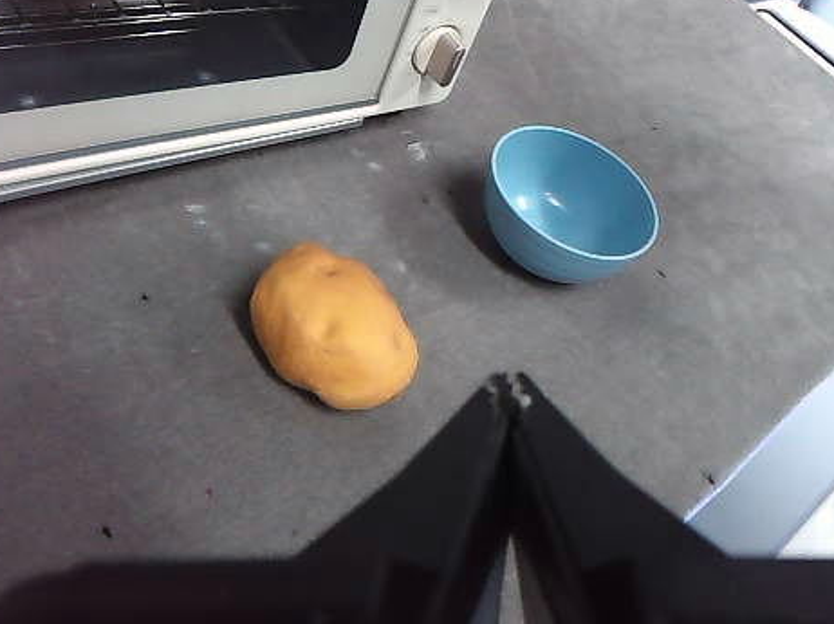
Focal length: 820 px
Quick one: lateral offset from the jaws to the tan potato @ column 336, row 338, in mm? 82 mm to the left
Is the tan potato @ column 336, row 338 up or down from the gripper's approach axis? down
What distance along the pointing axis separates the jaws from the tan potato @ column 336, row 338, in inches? 9.4 in
